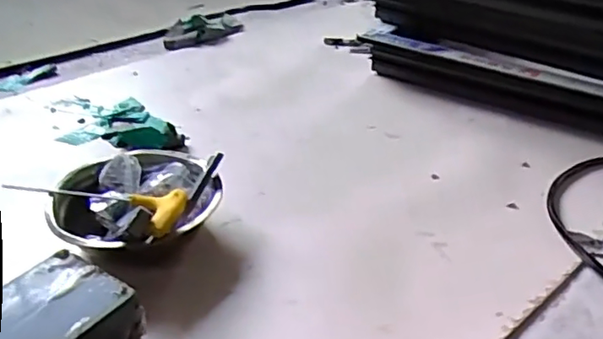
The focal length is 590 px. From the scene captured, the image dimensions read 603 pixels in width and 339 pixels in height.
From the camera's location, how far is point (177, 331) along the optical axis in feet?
1.85

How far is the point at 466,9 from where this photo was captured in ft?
3.23

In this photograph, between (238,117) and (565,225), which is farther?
(238,117)

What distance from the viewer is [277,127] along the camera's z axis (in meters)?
0.90

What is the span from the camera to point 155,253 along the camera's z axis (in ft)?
2.11

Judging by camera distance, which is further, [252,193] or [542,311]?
[252,193]

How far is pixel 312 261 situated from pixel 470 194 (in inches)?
9.98

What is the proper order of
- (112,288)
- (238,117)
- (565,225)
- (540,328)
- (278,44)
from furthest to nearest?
(278,44)
(238,117)
(565,225)
(540,328)
(112,288)

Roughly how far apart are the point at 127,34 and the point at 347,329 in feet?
3.02

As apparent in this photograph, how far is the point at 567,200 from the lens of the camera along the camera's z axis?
0.77 meters

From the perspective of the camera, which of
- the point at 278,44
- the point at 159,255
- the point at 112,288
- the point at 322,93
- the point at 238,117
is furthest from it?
the point at 278,44

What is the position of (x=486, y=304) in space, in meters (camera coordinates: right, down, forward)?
(0.188, 0.137, 0.603)

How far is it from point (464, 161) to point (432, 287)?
0.912 feet

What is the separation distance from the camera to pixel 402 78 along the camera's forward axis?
1.06m

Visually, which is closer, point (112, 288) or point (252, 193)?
point (112, 288)

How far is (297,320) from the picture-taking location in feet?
1.90

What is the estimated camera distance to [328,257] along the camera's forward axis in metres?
0.66

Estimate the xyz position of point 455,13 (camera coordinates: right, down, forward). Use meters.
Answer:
(0.261, -0.264, 1.006)

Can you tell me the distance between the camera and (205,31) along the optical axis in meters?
1.23

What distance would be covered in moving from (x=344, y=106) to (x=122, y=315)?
55.2 centimetres

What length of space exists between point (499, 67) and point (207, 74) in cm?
49.0

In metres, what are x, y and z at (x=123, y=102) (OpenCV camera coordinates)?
(-0.287, -0.108, 0.959)

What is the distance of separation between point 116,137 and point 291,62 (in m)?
0.39
